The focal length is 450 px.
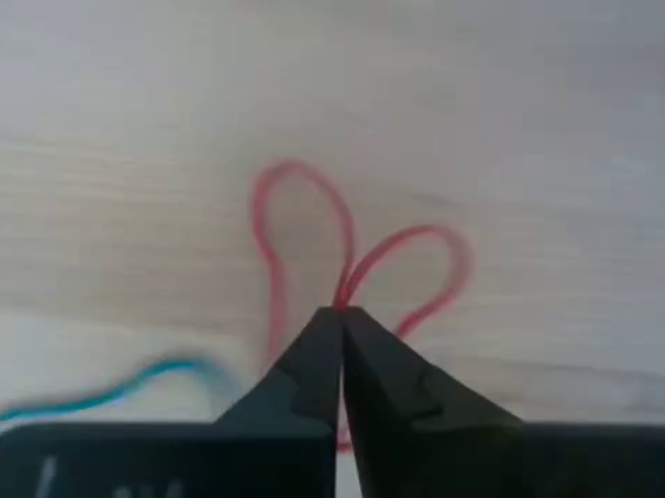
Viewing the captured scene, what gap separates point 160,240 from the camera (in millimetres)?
119

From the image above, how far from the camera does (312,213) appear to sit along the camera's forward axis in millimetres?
124

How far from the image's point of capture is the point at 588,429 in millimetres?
36

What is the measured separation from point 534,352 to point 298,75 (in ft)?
0.35

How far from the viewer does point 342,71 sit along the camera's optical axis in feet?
0.39

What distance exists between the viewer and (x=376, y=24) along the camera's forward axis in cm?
11.7

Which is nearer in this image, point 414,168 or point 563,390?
point 414,168

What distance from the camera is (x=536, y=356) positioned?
0.14 metres

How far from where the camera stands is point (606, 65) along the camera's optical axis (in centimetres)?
12.8

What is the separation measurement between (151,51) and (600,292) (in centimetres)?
14.5

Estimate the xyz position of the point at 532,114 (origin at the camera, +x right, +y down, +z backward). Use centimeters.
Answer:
(5.5, -3.7, -12.8)

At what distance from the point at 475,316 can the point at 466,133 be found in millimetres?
53

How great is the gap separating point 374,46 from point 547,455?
10.7 centimetres

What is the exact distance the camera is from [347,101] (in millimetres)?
120

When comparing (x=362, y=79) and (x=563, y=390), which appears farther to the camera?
(x=563, y=390)

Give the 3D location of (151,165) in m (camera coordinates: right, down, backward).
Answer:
(-0.048, -0.022, -0.115)

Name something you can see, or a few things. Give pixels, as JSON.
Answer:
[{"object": "thin red rubber band", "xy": [304, 237]}]
